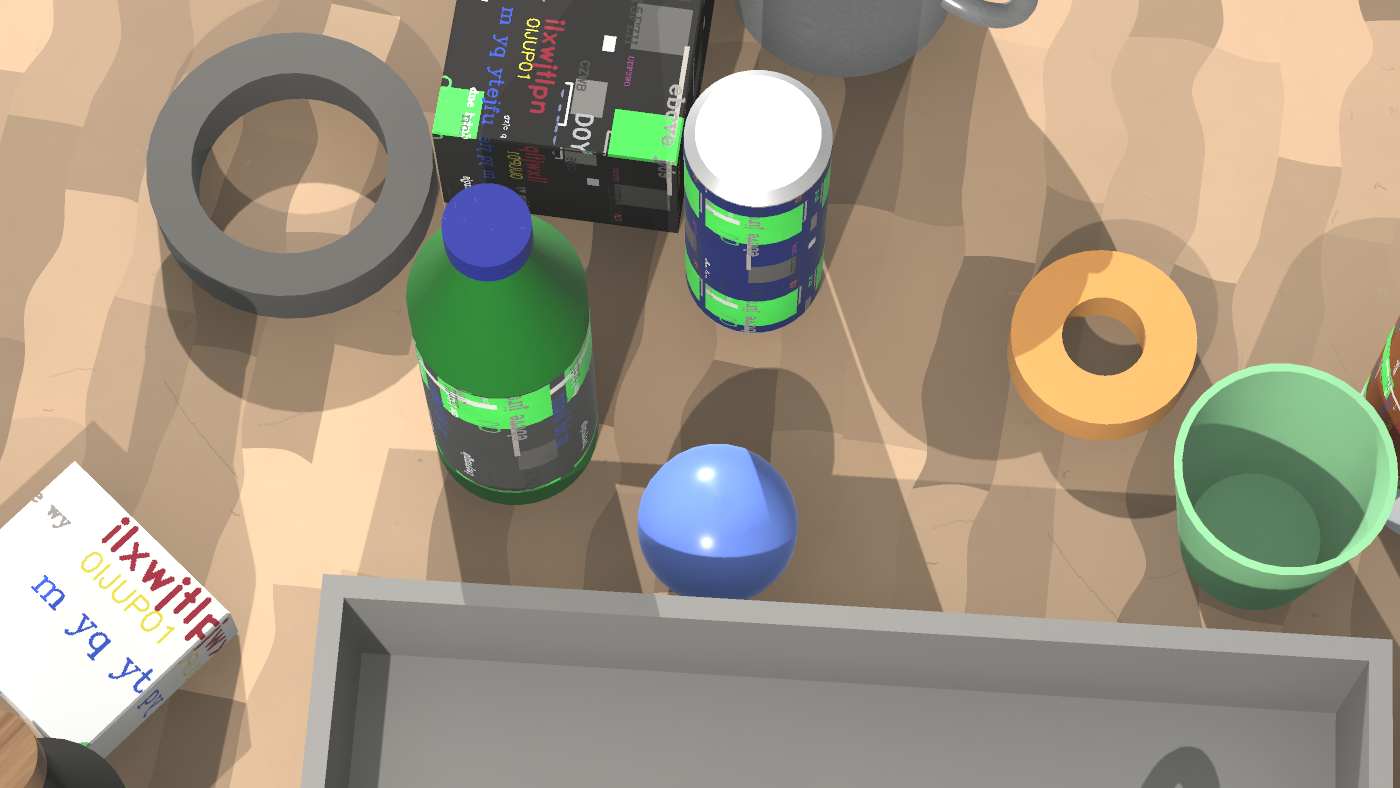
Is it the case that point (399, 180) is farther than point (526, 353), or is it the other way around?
point (399, 180)

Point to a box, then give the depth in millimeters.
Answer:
(96,616), 1335 millimeters

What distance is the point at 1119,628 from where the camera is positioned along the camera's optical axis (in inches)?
50.49

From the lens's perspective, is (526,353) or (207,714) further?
(207,714)

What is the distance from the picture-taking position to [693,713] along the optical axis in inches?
53.01

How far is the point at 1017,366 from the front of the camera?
1.376m

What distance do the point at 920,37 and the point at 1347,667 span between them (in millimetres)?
311

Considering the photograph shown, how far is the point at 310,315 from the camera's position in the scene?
140.2cm

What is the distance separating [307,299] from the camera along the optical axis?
138.6 centimetres

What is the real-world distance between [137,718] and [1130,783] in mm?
368

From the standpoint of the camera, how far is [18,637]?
1.333 m

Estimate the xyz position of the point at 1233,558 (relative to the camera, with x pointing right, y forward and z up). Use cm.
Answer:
(18.9, 128.2, -5.8)

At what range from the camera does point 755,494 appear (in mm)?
1319

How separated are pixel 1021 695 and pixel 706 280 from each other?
0.195 metres

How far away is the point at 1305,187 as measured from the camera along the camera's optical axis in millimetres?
1421

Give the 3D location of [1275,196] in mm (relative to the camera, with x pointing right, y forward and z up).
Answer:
(226, 1420, 77)

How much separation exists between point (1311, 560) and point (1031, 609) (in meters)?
0.107
